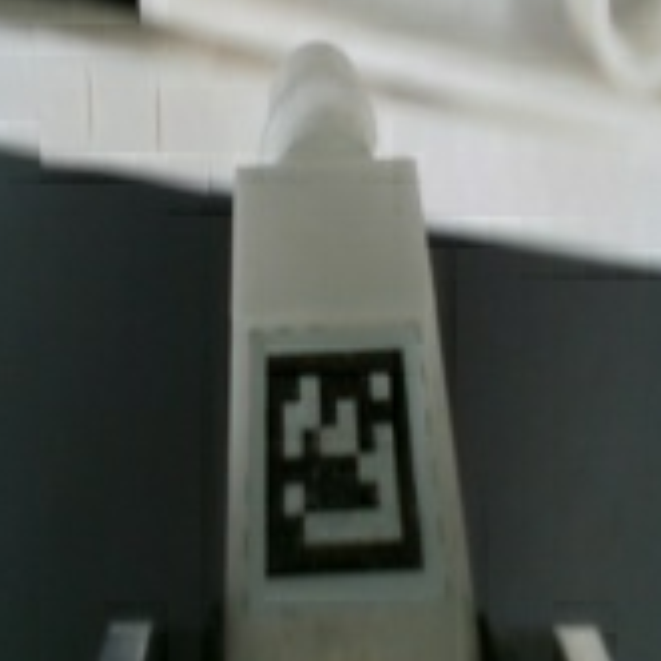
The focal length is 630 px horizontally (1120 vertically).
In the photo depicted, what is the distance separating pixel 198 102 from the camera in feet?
0.60

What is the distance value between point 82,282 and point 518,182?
6.05 inches

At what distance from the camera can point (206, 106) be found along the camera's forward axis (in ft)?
0.60

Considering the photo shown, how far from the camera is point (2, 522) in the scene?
0.26 m

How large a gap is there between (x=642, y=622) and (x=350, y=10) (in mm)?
196

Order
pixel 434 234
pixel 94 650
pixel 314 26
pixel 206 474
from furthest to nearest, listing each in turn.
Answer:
1. pixel 94 650
2. pixel 206 474
3. pixel 434 234
4. pixel 314 26

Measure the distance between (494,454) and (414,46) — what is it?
4.31 inches

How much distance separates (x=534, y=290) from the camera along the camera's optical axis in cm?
23.4

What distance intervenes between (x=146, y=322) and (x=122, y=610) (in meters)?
0.09

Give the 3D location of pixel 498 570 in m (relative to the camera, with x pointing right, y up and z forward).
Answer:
(0.071, -0.057, 0.269)

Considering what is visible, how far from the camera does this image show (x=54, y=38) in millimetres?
178

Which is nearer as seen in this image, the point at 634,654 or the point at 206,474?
the point at 206,474

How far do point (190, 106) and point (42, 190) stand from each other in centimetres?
7.2

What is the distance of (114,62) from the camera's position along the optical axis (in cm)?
18.0

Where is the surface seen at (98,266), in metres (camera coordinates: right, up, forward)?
(-0.085, 0.013, 0.229)

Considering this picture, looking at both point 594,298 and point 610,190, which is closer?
point 610,190

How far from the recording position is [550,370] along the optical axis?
0.24 meters

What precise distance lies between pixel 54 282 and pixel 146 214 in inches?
1.55

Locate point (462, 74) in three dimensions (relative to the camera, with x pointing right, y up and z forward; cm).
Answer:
(3.8, 4.1, 18.3)

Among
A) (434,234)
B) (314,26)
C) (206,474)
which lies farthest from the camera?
(206,474)

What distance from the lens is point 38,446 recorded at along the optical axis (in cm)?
25.1

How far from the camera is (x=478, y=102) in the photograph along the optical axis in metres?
0.18
